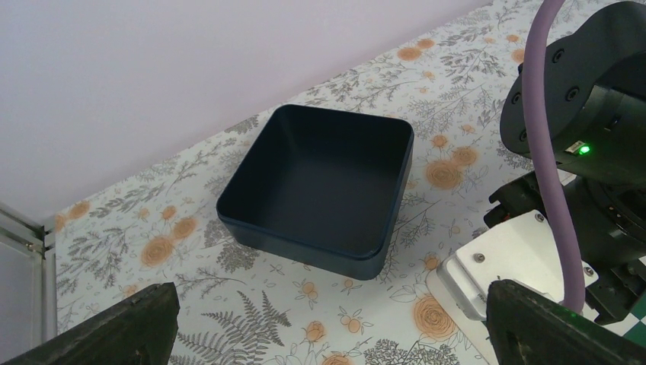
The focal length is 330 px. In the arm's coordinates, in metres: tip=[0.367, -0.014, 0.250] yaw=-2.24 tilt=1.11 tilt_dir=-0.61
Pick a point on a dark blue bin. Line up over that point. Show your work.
Dark blue bin: pixel (308, 203)
Where the gripper would land: below the image
Gap right in the image ≈ -0.060 m
Gap up in the image ≈ 0.201 m
Image right, in the arm's axes = (cos(yaw), sin(yaw)) = (cos(-2.24), sin(-2.24)) = (-0.620, -0.784)
Image up, in the arm's axes = (-sin(yaw), cos(yaw)) = (0.784, -0.620)
Move = gap right × image right + gap up × image up = -0.060 × (-0.620, -0.784) + 0.201 × (0.784, -0.620) = (0.195, -0.078) m
New position = tip + move = (0.367, -0.014) + (0.195, -0.078) = (0.562, -0.092) m
Length of the move = √(0.195² + (-0.078)²) = 0.210 m
Lined up before the move (within 0.02 m)? 0.210 ≥ 0.02, so no
